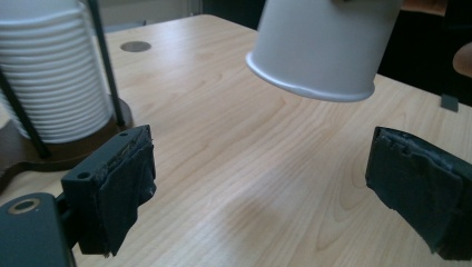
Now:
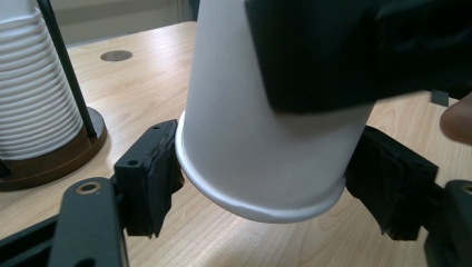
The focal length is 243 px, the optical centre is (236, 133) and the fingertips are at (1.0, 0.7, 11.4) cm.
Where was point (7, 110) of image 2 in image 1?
[51, 97]
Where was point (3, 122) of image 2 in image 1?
[47, 108]
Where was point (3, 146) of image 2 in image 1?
[45, 130]
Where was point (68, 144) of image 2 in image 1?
[99, 130]
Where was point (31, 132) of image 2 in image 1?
[69, 119]
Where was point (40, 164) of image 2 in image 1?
[76, 148]
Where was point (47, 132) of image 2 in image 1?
[82, 119]
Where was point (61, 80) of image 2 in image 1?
[98, 71]
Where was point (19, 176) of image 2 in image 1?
[58, 158]
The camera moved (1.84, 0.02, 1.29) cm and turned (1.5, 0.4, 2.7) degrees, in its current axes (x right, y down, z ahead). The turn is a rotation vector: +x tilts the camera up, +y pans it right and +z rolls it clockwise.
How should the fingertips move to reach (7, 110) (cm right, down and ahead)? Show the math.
Match in image 1: (51, 97)
Lens distortion: small
Corrected for the turn = (51, 97) rotated by (-1.5, -0.4, -2.7) degrees = (48, 112)
Parallax in x = 48 - 7 = 41 px
Pixels from centre = 48 - 236 = -188 px
Depth = (focal length * move right - pixels from centre * move ahead) / parallax = (243 * 1.84 - (-188) * 1.29) / 41 = (447.12 - (-242.52)) / 41 = 689.64 / 41 = 16.8 cm
Right of the camera: about -16.0 cm
Down from the camera: about -1.6 cm
Offset = (right, down, depth) - fingertips = (-16.0, -1.6, 16.8) - (1.0, 0.7, 11.4) = (-17.0, -2.3, 5.4) cm
Would the fingertips close on that exact spot? no
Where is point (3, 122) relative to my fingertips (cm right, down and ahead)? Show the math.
Match in image 1: (47, 108)
Lens distortion: small
Corrected for the turn = (47, 108) rotated by (-1.5, -0.4, -2.7) degrees = (44, 123)
Parallax in x = 44 - 3 = 41 px
Pixels from centre = 44 - 236 = -192 px
Depth = (focal length * move right - pixels from centre * move ahead) / parallax = (243 * 1.84 - (-192) * 1.29) / 41 = (447.12 - (-247.68)) / 41 = 694.8 / 41 = 16.9 cm
Right of the camera = (x - centre x) * depth / focal length = (3 - 236) * 16.9 / 243 = -16.2 cm
Down from the camera = (y - centre y) * depth / focal length = (122 - 133) * 16.9 / 243 = -0.8 cm
Offset = (right, down, depth) - fingertips = (-16.2, -0.8, 16.9) - (1.0, 0.7, 11.4) = (-17.2, -1.5, 5.5) cm
Would the fingertips close on that exact spot? no
